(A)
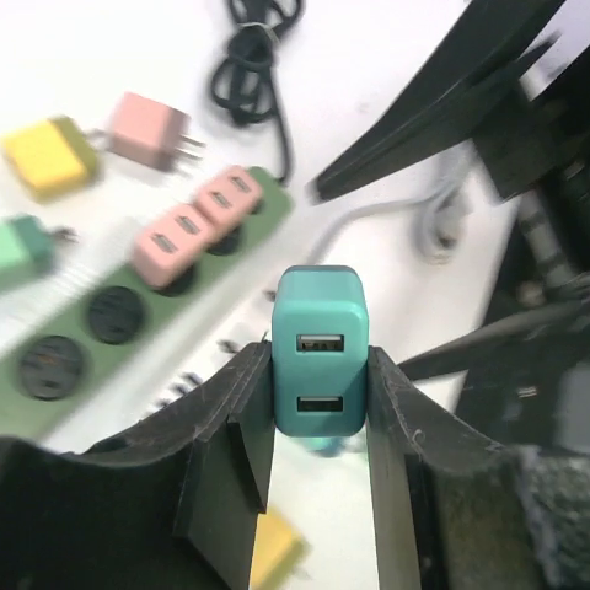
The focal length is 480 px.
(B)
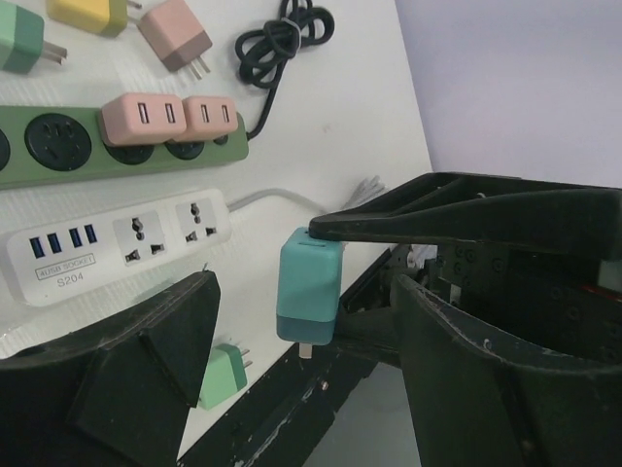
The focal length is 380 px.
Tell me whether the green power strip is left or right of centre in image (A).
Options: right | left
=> left
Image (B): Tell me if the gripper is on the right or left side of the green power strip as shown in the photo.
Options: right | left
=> right
